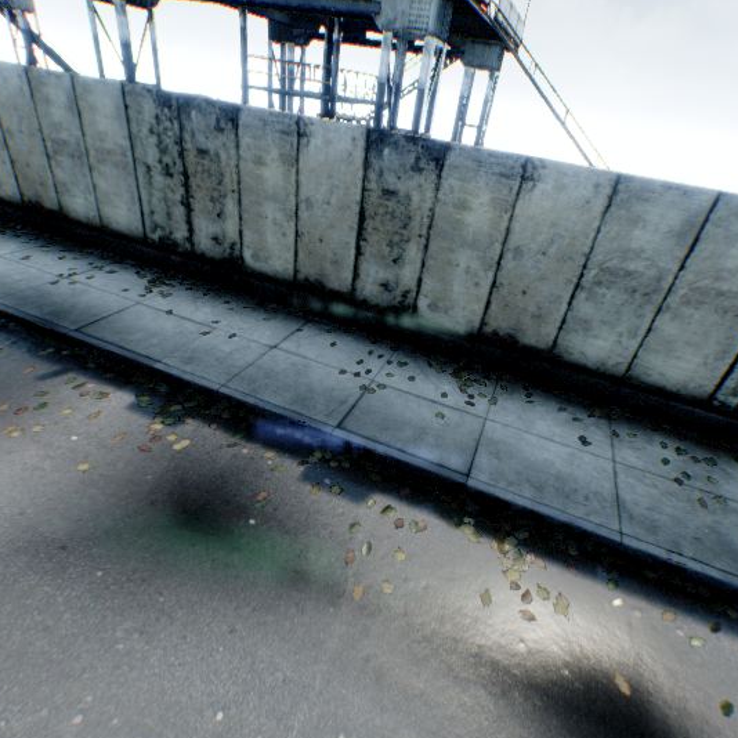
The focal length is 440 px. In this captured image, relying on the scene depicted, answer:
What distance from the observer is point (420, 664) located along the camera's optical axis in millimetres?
3878

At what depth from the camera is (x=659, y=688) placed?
3924mm

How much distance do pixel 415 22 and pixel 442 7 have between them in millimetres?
863

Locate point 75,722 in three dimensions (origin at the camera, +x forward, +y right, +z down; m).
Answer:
(3.29, -2.17, 2.61)

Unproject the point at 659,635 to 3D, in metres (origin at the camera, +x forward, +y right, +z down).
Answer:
(4.34, 2.90, 2.66)

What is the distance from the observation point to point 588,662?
159 inches

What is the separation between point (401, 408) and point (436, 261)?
2598mm

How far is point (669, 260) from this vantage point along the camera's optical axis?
20.1 feet

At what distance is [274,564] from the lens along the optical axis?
4.51 metres

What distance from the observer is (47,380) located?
6.53 metres

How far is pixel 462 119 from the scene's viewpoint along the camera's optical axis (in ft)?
64.7

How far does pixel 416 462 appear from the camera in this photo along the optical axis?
5.72m

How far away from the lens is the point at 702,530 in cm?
531

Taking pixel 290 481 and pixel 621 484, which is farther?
pixel 621 484

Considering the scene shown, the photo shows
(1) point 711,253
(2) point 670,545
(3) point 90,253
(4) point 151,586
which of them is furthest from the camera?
(3) point 90,253

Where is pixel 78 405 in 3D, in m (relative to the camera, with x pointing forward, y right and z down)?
(6.16, -4.01, 0.51)

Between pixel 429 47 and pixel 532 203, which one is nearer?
pixel 532 203

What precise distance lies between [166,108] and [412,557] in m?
8.55

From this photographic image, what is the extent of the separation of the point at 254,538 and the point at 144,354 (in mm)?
3848

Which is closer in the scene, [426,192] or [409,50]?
[426,192]

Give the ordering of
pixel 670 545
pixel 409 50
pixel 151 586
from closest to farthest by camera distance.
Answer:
pixel 151 586, pixel 670 545, pixel 409 50

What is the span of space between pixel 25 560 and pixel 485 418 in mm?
5716

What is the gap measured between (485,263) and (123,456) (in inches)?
231
